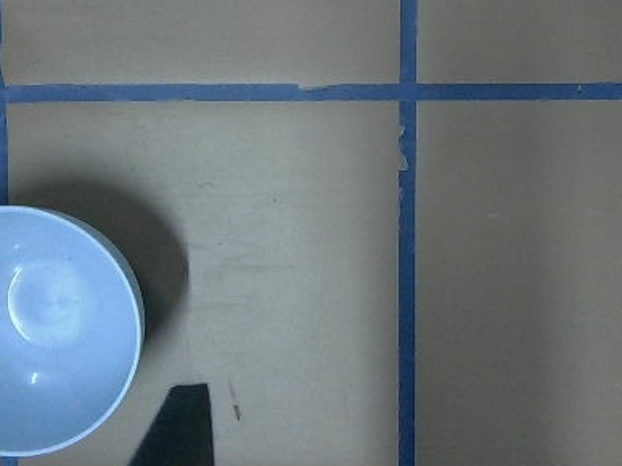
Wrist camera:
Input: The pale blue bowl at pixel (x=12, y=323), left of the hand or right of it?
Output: left
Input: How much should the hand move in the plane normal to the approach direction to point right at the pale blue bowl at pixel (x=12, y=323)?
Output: left 9.0 inches and down 3.5 inches
